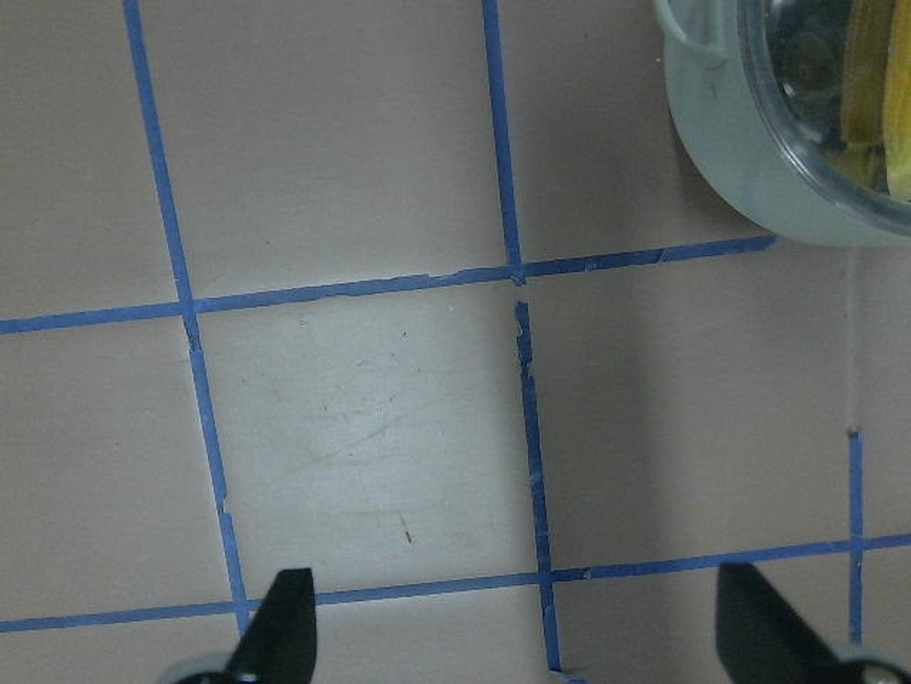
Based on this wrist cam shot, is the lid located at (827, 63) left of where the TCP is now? No
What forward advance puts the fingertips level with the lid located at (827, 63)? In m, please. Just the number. 0.261
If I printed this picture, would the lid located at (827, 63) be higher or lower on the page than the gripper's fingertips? Higher
